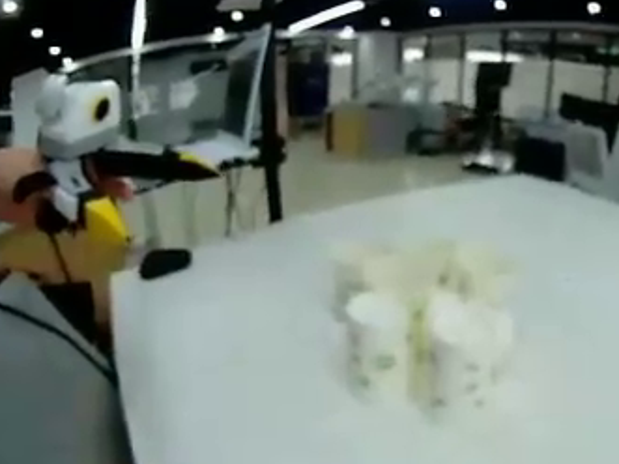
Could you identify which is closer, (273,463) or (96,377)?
(273,463)

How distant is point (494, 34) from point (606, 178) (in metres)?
5.291

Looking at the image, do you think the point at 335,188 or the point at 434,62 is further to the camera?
the point at 434,62

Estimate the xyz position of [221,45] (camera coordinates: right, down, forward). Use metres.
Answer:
(-1.577, -3.001, 5.853)

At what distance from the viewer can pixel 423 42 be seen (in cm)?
558.4

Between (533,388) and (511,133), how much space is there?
545.6cm

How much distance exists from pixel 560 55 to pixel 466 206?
541.4cm

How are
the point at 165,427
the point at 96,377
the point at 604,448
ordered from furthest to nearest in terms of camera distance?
1. the point at 96,377
2. the point at 165,427
3. the point at 604,448

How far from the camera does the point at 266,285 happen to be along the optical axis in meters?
0.566

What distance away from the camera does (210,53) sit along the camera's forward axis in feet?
19.186

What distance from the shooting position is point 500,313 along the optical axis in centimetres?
34.1

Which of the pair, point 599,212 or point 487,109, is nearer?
point 599,212

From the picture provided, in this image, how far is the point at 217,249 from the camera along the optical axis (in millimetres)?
726

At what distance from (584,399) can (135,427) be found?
1.405 feet

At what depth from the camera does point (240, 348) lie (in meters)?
0.425

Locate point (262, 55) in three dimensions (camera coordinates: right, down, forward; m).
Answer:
(-0.103, -0.323, 0.680)

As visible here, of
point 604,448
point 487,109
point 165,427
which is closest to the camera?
point 604,448

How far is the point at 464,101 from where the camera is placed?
5580 millimetres

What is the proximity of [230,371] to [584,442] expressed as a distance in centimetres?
34.3

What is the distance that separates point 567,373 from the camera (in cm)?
31.3

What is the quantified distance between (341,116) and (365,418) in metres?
5.612

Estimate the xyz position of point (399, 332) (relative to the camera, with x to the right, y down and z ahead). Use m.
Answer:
(0.071, 0.080, 0.305)

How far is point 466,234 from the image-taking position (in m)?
0.678
